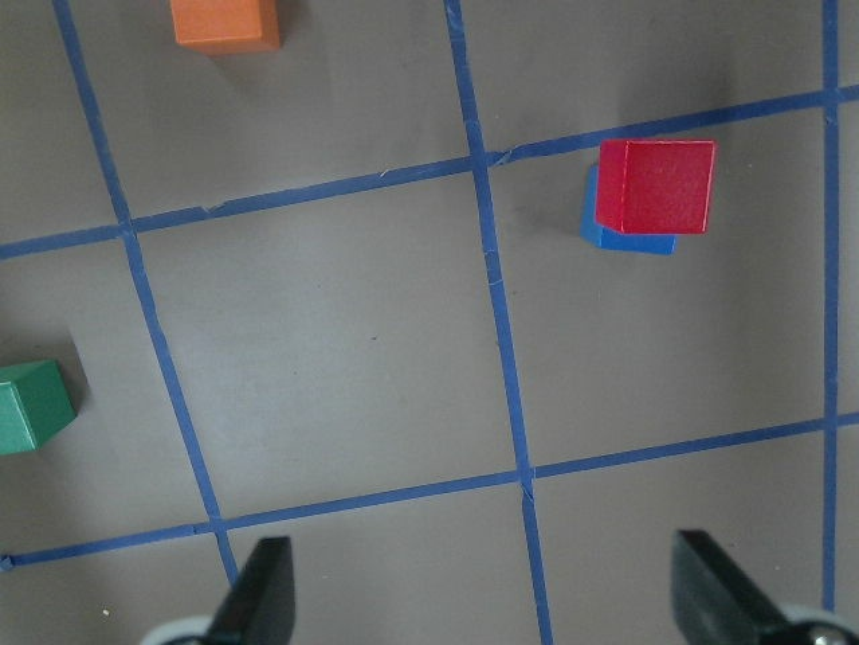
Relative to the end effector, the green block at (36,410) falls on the left.
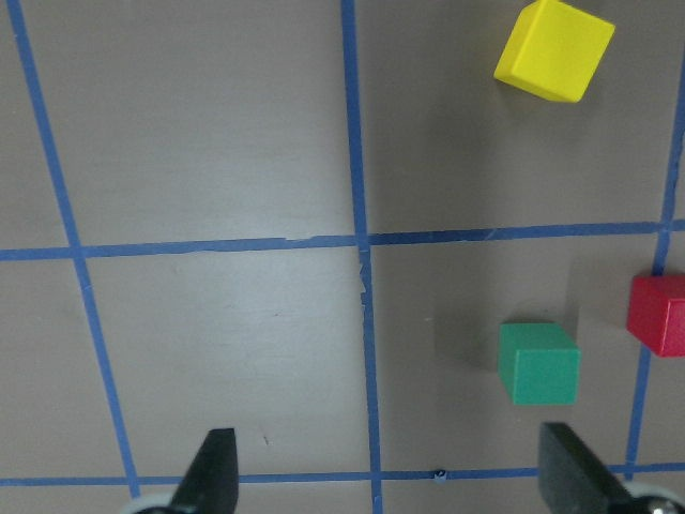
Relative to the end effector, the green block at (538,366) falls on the right.
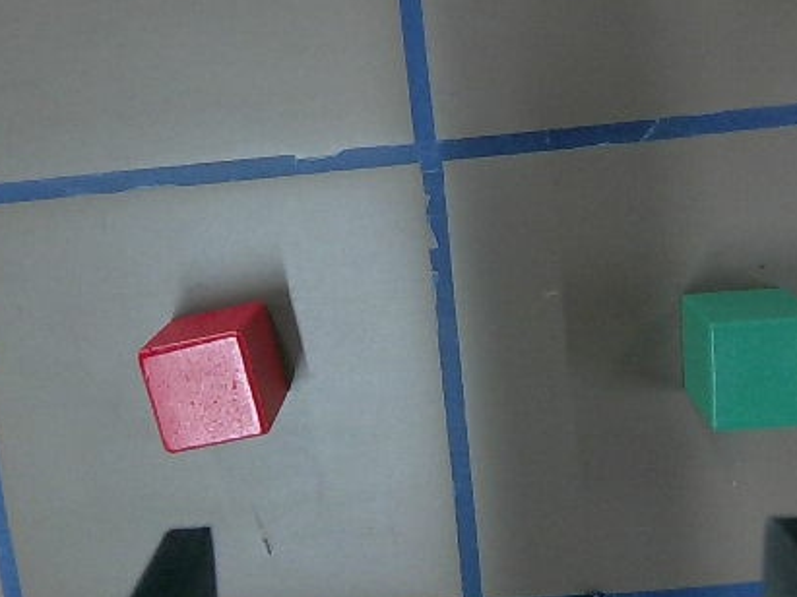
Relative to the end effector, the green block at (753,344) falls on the right.
